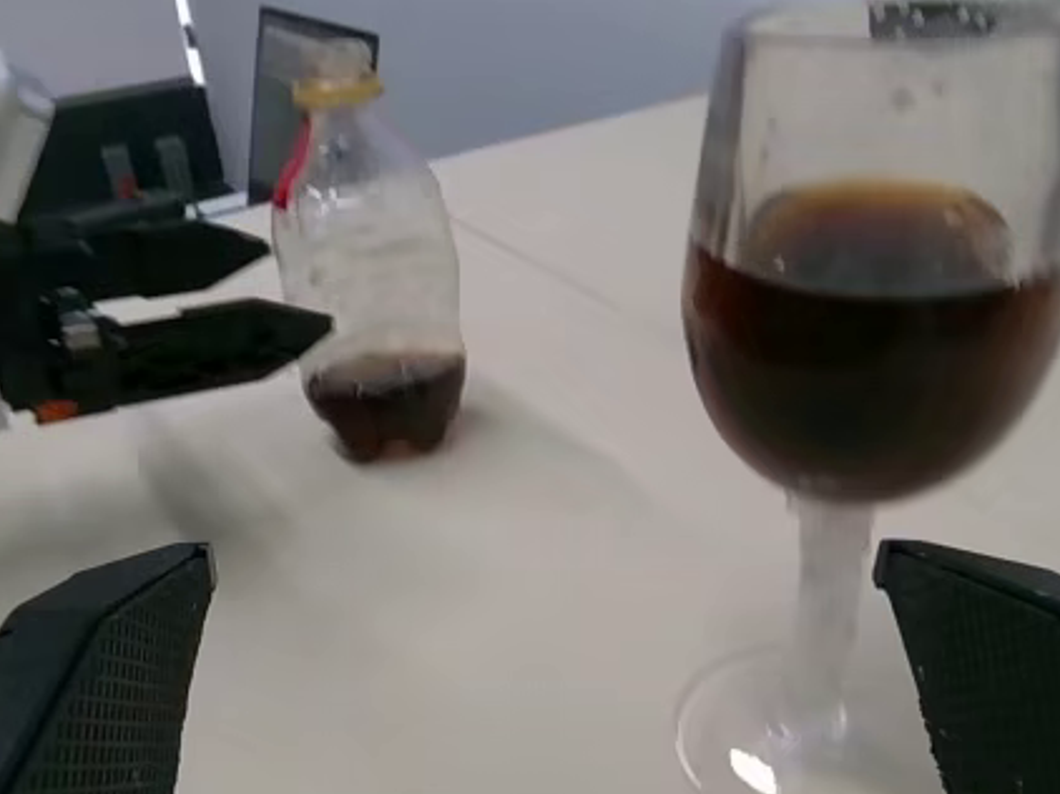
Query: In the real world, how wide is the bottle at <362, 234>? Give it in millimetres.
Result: 70
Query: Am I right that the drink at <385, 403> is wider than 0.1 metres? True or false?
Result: False.
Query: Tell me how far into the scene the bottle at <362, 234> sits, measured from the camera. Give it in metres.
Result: 0.372
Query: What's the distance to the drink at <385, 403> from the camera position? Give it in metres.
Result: 0.406
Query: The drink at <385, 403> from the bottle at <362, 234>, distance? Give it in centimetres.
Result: 7.0
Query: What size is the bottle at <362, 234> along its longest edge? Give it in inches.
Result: 6.4
